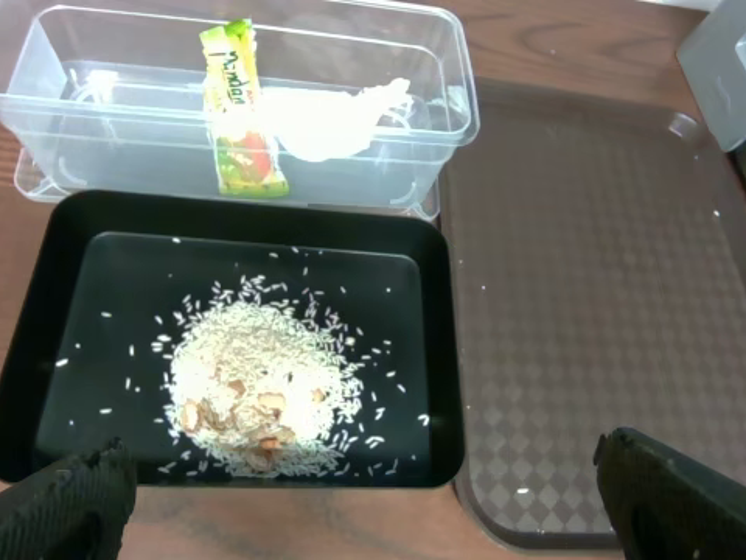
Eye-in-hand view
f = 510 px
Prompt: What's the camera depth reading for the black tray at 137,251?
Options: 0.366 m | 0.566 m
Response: 0.366 m

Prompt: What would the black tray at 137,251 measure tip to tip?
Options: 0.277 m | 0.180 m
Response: 0.277 m

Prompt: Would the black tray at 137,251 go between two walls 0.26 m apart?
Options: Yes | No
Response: Yes

